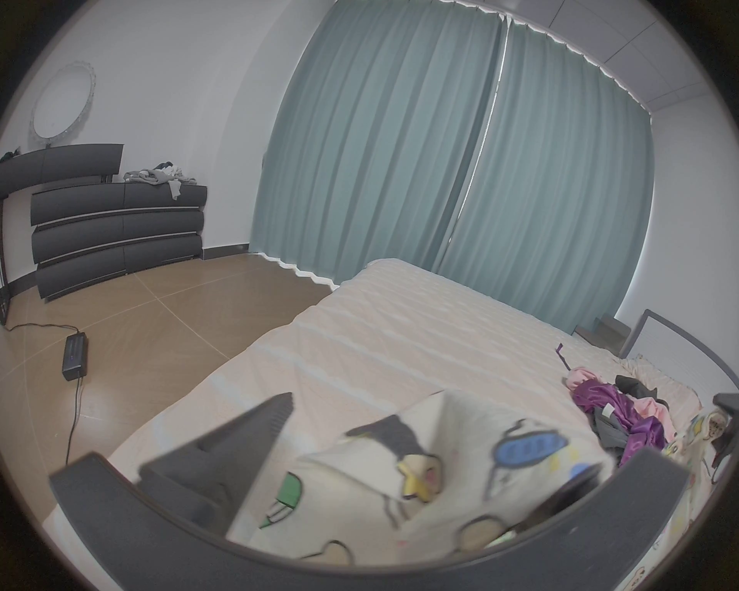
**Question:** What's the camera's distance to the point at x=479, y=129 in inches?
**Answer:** 36.6in

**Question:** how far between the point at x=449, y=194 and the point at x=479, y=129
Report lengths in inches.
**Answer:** 19.7in

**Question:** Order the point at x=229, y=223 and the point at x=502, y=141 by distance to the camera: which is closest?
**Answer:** the point at x=502, y=141

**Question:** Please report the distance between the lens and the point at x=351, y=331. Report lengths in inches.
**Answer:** 11.8in

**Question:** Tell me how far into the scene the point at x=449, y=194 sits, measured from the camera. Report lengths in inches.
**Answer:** 44.2in

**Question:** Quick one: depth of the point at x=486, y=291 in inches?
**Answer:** 48.9in

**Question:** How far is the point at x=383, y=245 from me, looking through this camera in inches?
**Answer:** 53.7in

